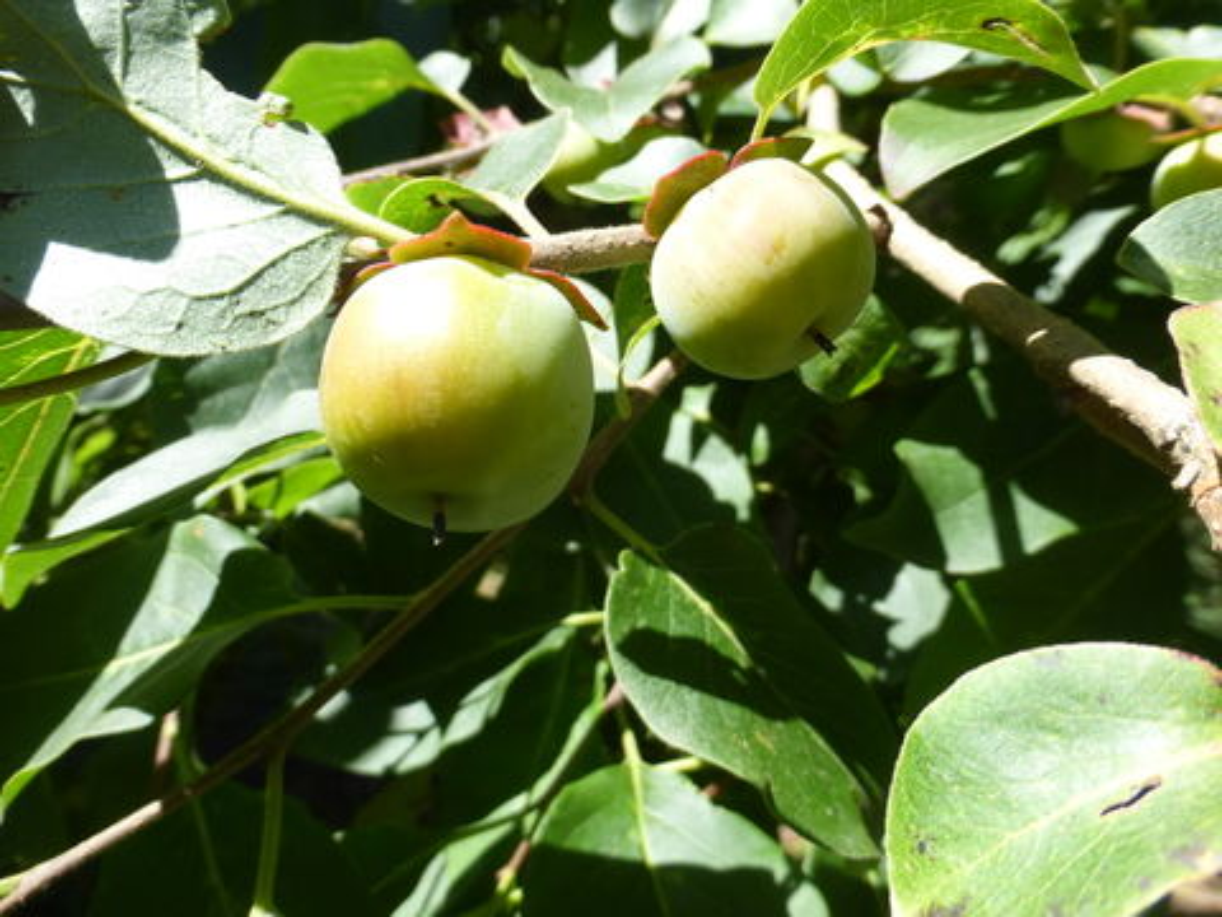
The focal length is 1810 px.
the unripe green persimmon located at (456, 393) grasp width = 4 centimeters.
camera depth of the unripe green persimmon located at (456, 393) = 28 centimeters.
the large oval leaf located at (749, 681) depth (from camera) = 35 centimeters.
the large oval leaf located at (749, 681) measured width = 4 centimeters.
